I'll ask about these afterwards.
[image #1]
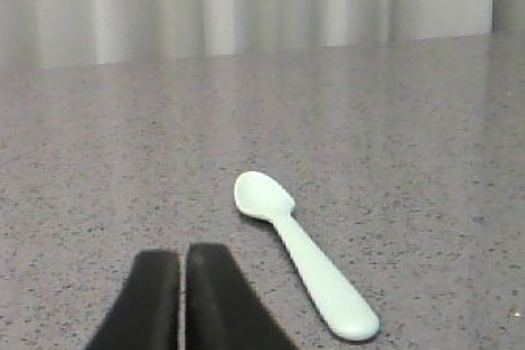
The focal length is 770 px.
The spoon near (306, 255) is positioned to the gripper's right.
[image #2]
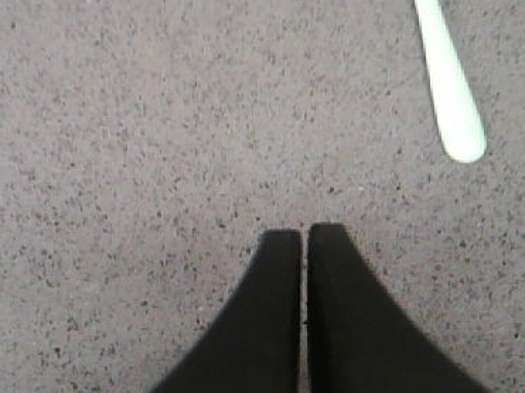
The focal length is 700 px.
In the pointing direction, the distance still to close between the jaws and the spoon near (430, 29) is 25.9 cm.
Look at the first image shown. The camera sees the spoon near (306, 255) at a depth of 37.5 cm.
